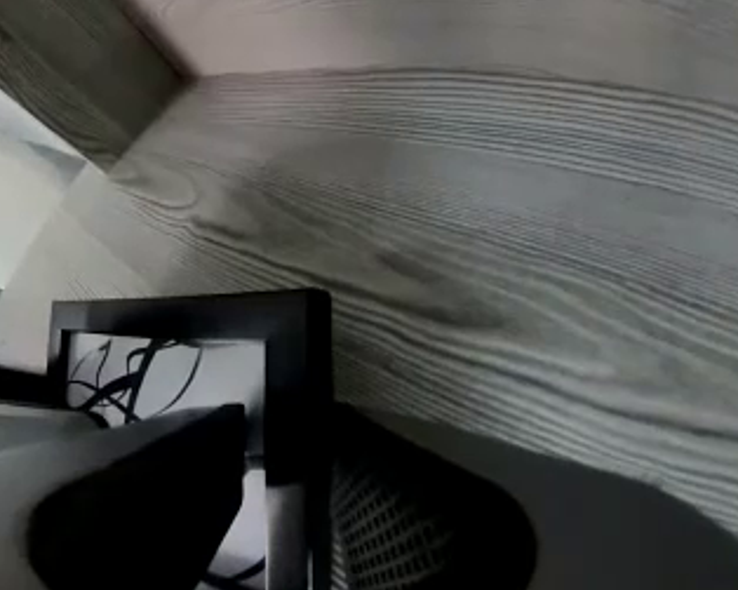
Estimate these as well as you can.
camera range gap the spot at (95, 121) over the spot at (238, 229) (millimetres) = 52
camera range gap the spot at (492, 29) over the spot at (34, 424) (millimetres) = 50
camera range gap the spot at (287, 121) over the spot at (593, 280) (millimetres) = 82
